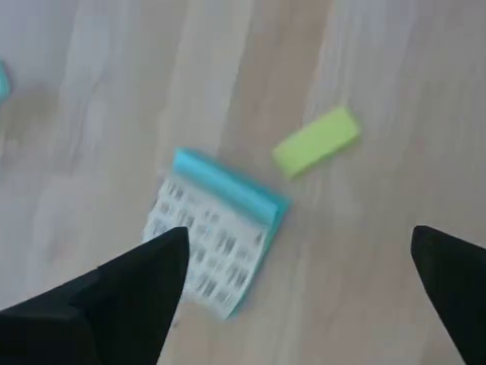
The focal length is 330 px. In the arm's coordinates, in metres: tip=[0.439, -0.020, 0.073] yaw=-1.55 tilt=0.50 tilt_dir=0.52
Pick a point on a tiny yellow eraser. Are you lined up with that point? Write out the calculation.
Tiny yellow eraser: at (316, 141)
Spot straight below the gripper: (326, 230)
Offset right in the picture ≈ -0.004 m
Offset up in the picture ≈ 0.049 m
Picture right, in the arm's axes = (cos(yaw), sin(yaw)) = (cos(-1.55), sin(-1.55)) = (0.021, -1.000)
Picture up, in the arm's axes = (-sin(yaw), cos(yaw)) = (1.000, 0.021)
Move = offset right × picture right + offset up × picture up = -0.004 × (0.021, -1.000) + 0.049 × (1.000, 0.021) = (0.049, 0.005) m
New position = tip + move = (0.439, -0.020) + (0.049, 0.005) = (0.488, -0.015) m
Length of the move = √(0.049² + 0.005²) = 0.049 m
Lined up (within 0.02 m)? 0.049 ≥ 0.02, so no
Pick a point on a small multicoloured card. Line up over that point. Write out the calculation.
Small multicoloured card: at (212, 232)
Spot straight below the gripper: (326, 230)
Offset right in the picture ≈ -0.064 m
Offset up in the picture ≈ -0.001 m
Picture right, in the arm's axes = (cos(yaw), sin(yaw)) = (cos(-1.55), sin(-1.55)) = (0.021, -1.000)
Picture up, in the arm's axes = (-sin(yaw), cos(yaw)) = (1.000, 0.021)
Move = offset right × picture right + offset up × picture up = -0.064 × (0.021, -1.000) + (-0.001) × (1.000, 0.021) = (-0.002, 0.064) m
New position = tip + move = (0.439, -0.020) + (-0.002, 0.064) = (0.437, 0.044) m
Length of the move = √((-0.002)² + 0.064²) = 0.064 m
Lined up before moving (within 0.02 m)? 0.064 ≥ 0.02, so no
